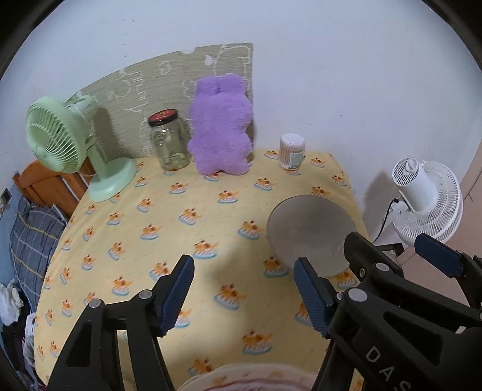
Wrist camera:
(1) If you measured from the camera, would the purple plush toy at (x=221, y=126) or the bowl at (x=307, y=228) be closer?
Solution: The bowl, it seems.
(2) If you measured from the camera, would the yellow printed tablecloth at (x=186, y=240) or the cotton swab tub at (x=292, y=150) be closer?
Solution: The yellow printed tablecloth, it seems.
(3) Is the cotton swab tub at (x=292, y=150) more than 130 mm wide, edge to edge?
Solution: No.
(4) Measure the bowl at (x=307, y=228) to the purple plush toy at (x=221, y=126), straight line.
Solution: Looks like 24.4 cm.
